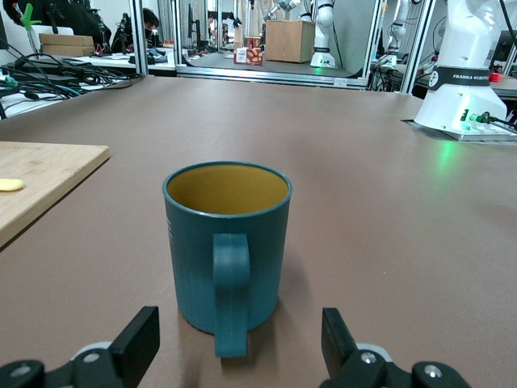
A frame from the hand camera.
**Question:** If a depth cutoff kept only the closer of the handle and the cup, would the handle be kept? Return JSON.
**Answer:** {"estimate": "yes"}

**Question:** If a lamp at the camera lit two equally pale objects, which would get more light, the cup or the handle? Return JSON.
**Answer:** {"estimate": "the handle"}

